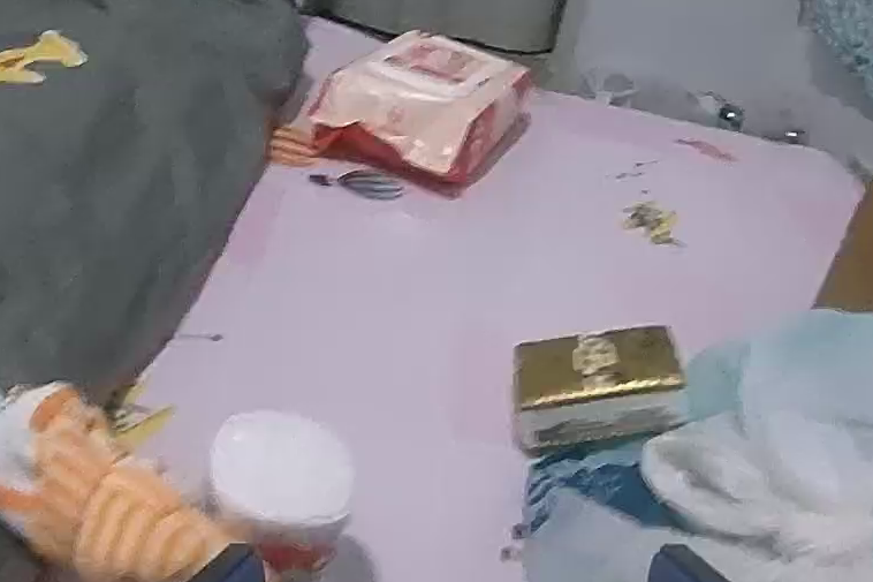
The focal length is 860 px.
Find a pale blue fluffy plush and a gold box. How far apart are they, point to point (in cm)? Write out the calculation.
Pale blue fluffy plush: pixel (818, 451), depth ≈ 27.2 cm
Gold box: pixel (596, 382), depth ≈ 37.4 cm
Difference in the image plane ≈ 6.5 cm
Depth difference = 37.4 − 27.2 = 10.2 cm
Straight-line distance = √(difference in the image plane² + depth difference²) = √(6.5² + 10.2²) = 12.1 cm
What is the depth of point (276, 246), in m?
0.473
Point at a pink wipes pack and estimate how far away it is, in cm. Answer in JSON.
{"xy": [420, 105], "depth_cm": 56.7}
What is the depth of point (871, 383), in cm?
29.3
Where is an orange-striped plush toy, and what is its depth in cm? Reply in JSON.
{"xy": [81, 480], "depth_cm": 23.3}
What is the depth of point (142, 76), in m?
0.451
